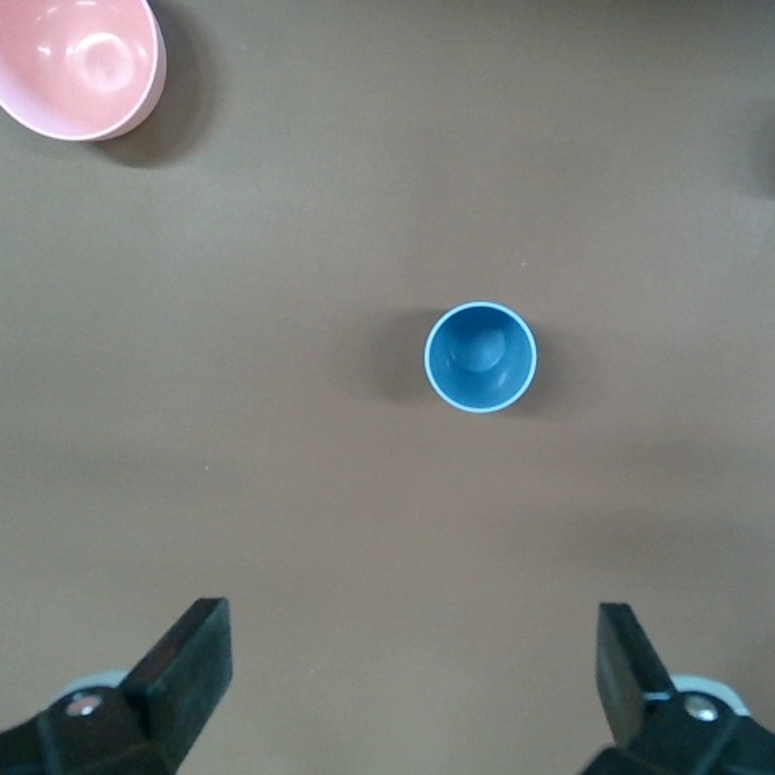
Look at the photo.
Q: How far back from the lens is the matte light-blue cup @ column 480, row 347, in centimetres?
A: 54.4 centimetres
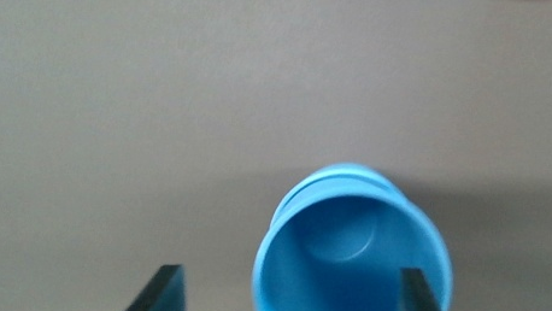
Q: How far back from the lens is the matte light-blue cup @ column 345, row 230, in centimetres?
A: 32.7 centimetres
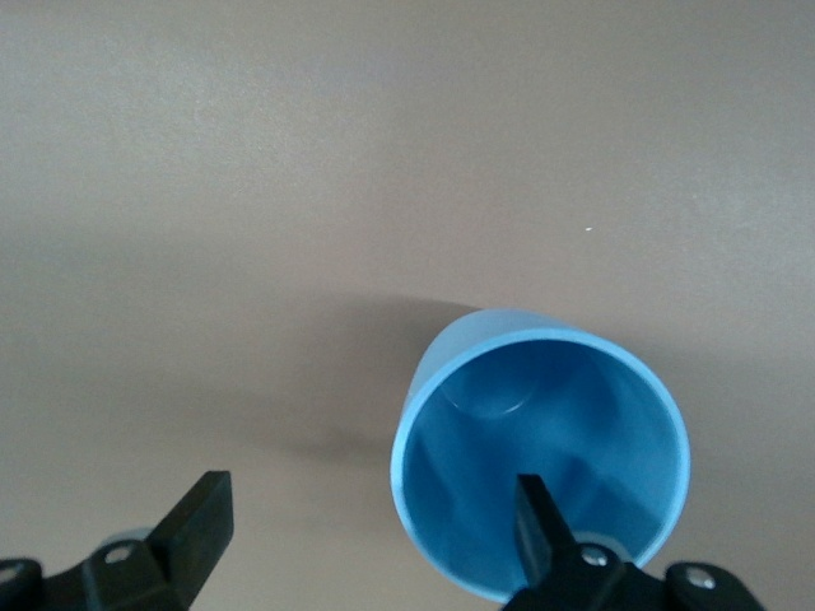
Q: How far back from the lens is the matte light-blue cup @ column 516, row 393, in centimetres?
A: 23.5 centimetres
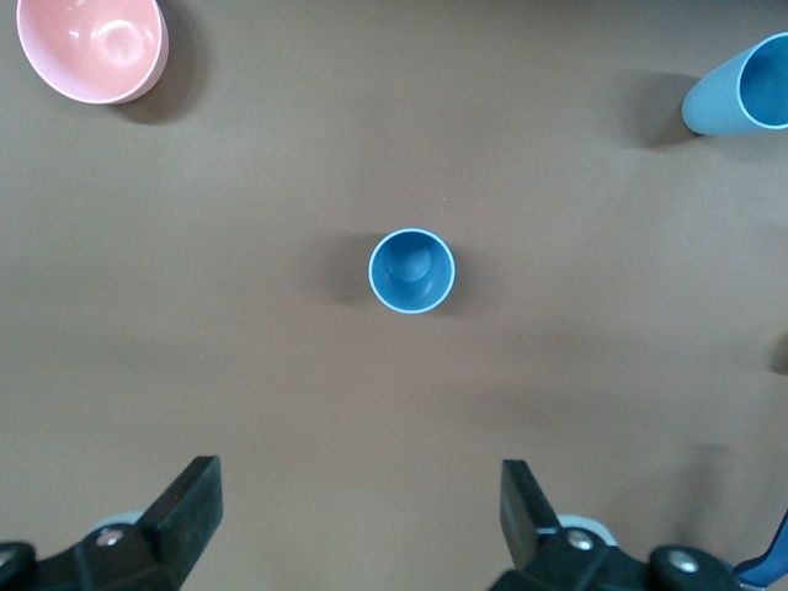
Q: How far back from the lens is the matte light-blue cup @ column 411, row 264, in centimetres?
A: 53.9 centimetres
